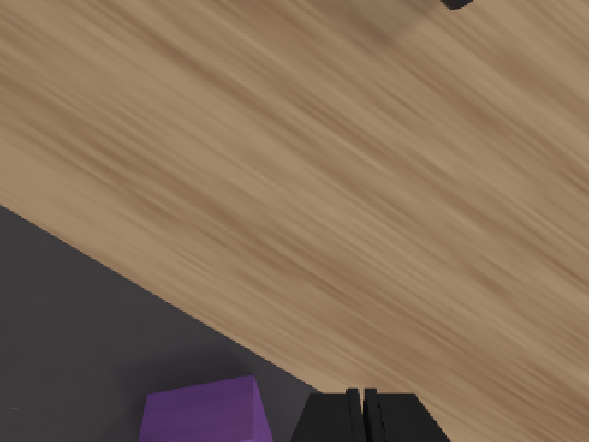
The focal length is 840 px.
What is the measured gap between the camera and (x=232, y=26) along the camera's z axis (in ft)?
0.99

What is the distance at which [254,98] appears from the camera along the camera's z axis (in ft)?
1.03

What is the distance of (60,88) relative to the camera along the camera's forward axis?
0.31m

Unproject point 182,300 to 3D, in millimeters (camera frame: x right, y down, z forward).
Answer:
(-47, 33, 351)

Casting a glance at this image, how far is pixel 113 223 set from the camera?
33.4 centimetres

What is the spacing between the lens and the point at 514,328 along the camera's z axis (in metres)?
0.36

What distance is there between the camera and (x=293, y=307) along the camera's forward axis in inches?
13.94

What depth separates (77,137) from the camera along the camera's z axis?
12.48 inches

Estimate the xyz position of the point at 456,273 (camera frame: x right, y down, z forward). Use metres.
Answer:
(0.067, 0.022, 0.350)

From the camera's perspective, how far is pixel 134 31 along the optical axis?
300 mm

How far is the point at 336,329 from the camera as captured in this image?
36.0 centimetres

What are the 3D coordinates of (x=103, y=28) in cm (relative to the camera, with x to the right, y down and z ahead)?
(-6.8, -6.8, 29.9)

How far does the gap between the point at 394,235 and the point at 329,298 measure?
0.04 meters
